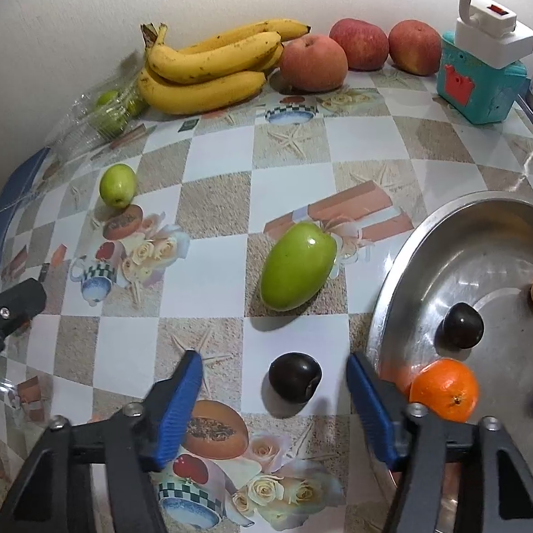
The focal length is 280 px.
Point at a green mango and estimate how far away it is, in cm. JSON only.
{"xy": [296, 268], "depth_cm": 14.8}
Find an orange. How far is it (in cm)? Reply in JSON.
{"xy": [446, 386], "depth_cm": 11.0}
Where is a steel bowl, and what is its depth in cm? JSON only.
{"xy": [479, 252], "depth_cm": 15.4}
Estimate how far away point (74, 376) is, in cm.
19.3
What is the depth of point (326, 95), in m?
0.240
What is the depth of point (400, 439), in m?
0.062
